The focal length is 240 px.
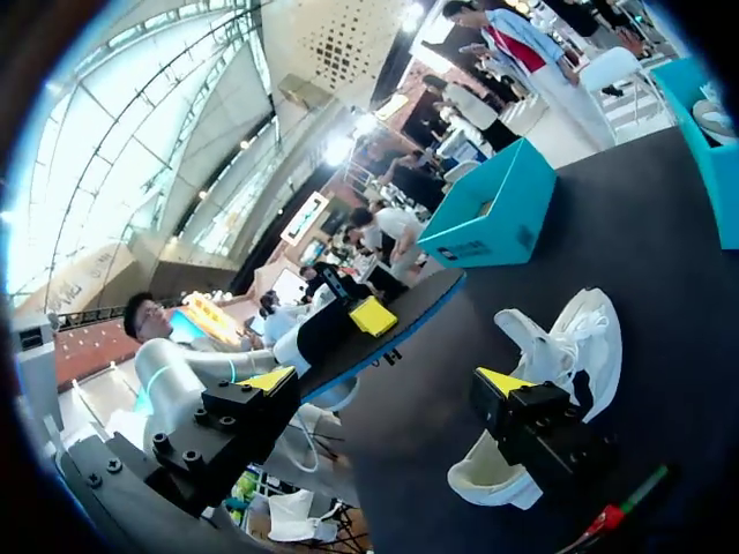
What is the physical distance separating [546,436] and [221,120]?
5.692m

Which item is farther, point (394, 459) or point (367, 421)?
point (367, 421)

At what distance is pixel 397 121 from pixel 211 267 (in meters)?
6.413

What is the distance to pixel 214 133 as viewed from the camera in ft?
10.720

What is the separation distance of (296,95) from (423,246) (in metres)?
6.346

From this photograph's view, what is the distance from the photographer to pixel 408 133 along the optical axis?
5467mm

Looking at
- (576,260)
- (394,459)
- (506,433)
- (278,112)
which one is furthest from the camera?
(278,112)

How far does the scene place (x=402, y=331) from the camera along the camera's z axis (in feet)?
0.500

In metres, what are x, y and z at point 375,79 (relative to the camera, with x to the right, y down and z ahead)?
(-0.261, -5.204, 4.549)

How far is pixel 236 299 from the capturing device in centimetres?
613.0

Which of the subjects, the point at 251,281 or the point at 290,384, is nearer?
the point at 290,384

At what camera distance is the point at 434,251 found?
2.330ft

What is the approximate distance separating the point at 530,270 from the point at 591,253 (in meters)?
0.144

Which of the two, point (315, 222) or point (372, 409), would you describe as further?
point (315, 222)

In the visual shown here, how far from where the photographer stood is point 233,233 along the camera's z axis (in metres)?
5.760

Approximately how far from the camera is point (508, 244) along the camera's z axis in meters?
0.443

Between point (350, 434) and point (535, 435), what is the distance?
28.74 inches

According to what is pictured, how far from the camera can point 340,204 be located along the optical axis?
6333 mm

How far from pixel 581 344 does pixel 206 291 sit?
7545 mm

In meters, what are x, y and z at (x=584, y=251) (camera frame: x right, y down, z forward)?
(0.343, -0.057, 0.314)

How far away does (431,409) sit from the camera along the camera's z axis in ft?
1.440

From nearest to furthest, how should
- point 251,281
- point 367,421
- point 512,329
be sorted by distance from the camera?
point 512,329 < point 367,421 < point 251,281

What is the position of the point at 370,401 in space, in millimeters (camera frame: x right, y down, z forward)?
(-49, 355, 676)
